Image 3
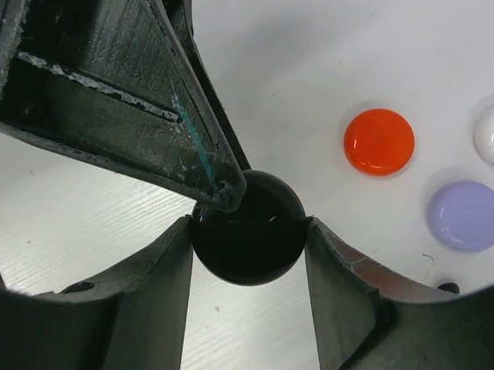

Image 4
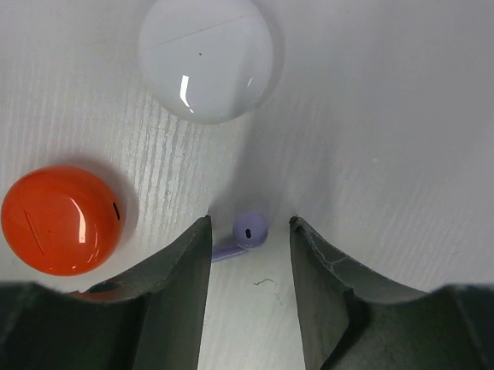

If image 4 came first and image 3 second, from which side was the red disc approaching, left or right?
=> left
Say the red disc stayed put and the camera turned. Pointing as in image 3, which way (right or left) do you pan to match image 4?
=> right
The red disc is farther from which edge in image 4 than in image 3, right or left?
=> right
